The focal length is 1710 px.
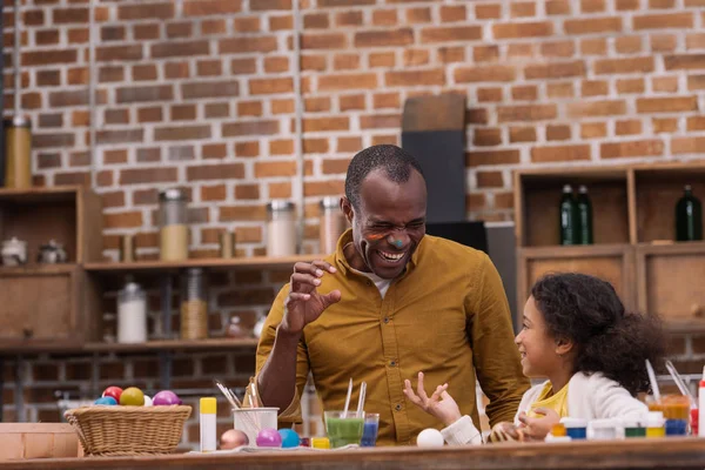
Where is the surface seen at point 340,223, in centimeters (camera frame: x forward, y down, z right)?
(639, -4, -5)

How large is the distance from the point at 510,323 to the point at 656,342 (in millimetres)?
518

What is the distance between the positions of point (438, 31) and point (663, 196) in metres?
1.10

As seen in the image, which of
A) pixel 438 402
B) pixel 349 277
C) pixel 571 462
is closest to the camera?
pixel 571 462

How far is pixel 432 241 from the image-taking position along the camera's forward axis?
13.3 ft

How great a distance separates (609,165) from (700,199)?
14.5 inches

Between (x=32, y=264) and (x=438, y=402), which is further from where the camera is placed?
(x=32, y=264)

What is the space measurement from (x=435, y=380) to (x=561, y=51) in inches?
119

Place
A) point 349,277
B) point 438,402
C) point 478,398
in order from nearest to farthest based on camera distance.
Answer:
point 438,402 < point 349,277 < point 478,398

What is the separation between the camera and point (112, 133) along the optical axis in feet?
22.8

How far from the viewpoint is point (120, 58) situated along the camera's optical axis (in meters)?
7.00

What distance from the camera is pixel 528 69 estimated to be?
665 cm

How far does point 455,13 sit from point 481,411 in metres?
1.69

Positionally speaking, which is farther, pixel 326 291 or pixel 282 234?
pixel 282 234

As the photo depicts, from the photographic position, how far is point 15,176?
672cm

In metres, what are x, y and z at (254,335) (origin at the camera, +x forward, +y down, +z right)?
(6.54, 0.38, -0.38)

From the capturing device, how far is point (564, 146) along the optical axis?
6.58m

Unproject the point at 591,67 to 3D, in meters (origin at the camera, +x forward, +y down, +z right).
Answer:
(6.61, -0.65, 0.93)

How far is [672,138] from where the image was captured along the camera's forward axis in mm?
6508

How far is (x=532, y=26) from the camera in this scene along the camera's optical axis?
21.9 ft

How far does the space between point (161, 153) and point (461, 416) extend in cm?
363

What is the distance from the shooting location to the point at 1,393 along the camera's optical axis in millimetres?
6836
